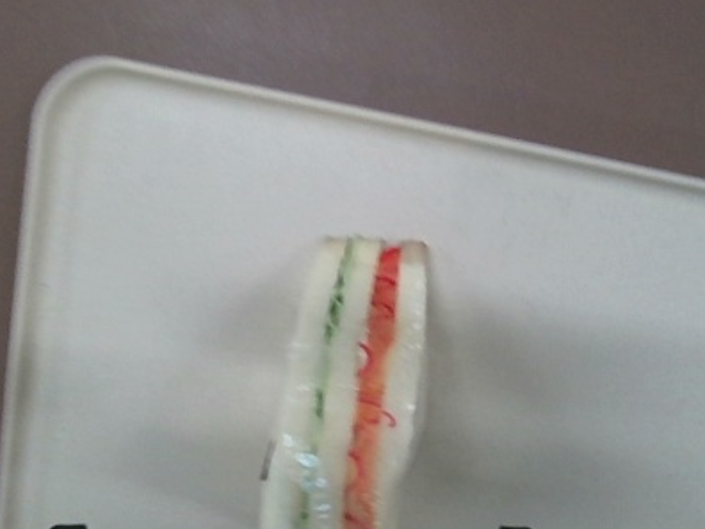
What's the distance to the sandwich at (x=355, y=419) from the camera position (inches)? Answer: I'd estimate 9.9 inches.
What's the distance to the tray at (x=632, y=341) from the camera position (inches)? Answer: I'd estimate 12.2 inches.
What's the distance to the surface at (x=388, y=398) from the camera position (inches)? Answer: I'd estimate 10.0 inches.
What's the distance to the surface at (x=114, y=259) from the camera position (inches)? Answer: I'd estimate 12.4 inches.
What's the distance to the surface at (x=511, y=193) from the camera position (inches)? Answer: I'd estimate 12.0 inches.
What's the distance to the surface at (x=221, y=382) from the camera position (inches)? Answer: I'd estimate 12.6 inches.
